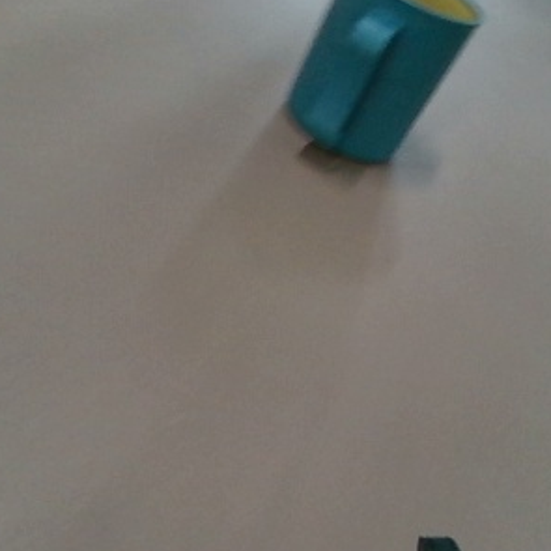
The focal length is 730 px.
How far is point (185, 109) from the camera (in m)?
0.391
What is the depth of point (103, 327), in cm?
25.5
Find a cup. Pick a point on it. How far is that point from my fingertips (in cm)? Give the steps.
Where the fingertips would meet: at (205, 550), depth ≈ 16.4 cm
Cup: at (380, 53), depth ≈ 36.6 cm
Ahead = object depth − fingertip depth = 36.6 − 16.4 = 20.2 cm
Right of the fingertips ≈ 7.6 cm
Down from the fingertips ≈ -17.6 cm
Distance = √(ahead² + right² + down²) = √(20.2² + 7.6² + (-17.6)²) = 27.8 cm
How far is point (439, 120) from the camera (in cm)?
52.7
